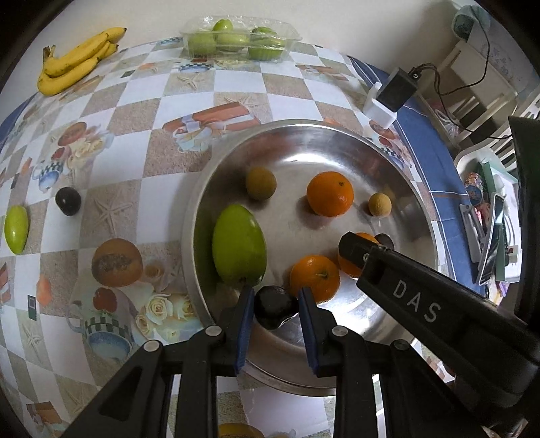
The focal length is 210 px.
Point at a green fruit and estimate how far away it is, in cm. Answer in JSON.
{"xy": [239, 247], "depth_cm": 12.8}
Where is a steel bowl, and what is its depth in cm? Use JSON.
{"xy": [297, 149], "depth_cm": 18.6}
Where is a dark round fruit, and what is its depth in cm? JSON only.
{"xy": [383, 238], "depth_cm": 17.2}
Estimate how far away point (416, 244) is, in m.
0.186
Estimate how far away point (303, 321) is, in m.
0.099
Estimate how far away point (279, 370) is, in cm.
11.6
